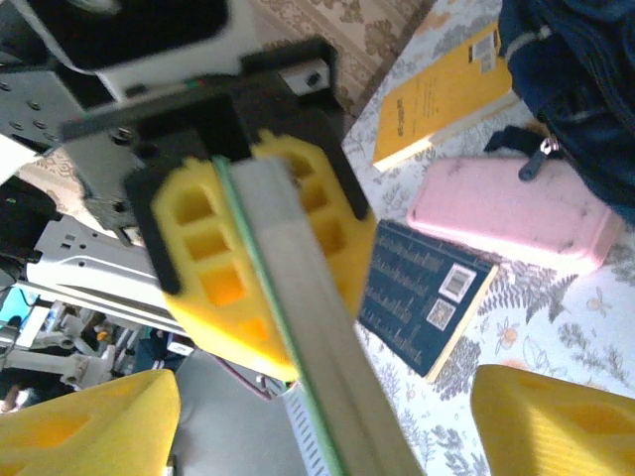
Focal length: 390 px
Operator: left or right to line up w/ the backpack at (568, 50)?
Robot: Right.
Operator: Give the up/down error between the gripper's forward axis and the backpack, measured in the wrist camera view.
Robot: 7.9 centimetres up.
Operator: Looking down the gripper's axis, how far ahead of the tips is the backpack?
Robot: 29.8 centimetres.
